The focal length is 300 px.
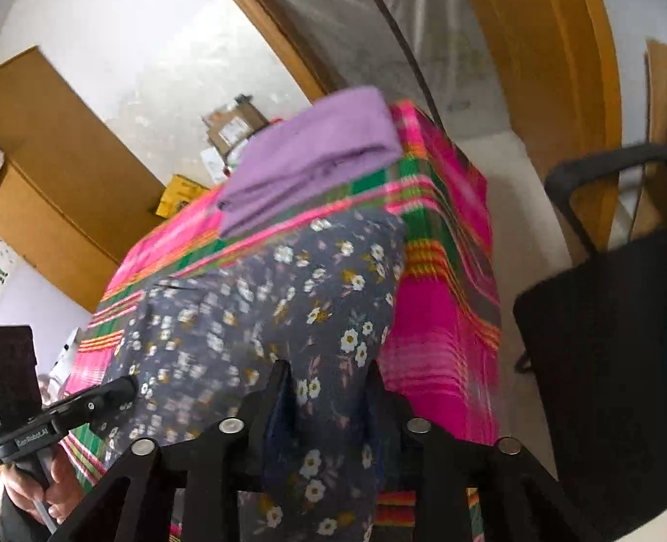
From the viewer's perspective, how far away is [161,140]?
4.098 feet

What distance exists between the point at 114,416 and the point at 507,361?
869 mm

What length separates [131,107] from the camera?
42.56 inches

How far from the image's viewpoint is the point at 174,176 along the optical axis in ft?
4.519

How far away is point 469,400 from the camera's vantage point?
13.6 centimetres

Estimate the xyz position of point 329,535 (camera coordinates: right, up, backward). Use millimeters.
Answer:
(-1, -87, -71)

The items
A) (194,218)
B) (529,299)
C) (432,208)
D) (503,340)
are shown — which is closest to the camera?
(432,208)

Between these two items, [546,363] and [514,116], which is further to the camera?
[514,116]

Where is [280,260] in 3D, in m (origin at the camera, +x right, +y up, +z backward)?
(-0.030, 0.006, -0.166)

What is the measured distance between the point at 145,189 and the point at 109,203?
0.256 metres

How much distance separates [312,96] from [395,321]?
1193mm

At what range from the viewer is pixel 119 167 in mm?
1210

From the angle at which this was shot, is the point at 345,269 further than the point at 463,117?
No

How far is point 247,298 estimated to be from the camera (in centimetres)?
17.0

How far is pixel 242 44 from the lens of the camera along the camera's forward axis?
0.900 m

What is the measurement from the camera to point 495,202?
42.34 inches

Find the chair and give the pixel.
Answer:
(612, 370)

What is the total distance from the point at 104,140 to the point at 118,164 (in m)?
0.173
